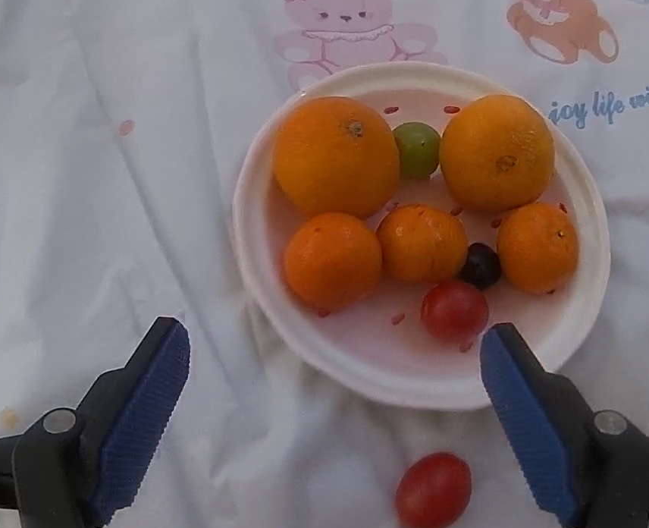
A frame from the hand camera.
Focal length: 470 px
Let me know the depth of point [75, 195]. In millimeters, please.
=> I'd estimate 222 millimeters.
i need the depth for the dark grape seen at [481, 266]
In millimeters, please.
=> Maybe 220 millimeters.
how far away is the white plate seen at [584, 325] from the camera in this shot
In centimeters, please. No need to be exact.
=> Close to 20 centimeters.
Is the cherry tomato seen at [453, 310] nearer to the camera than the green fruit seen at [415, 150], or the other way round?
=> Looks like the cherry tomato.
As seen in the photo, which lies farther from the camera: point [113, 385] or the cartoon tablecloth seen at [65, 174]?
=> The cartoon tablecloth seen at [65, 174] lies farther out.
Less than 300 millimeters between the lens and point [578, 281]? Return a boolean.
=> True
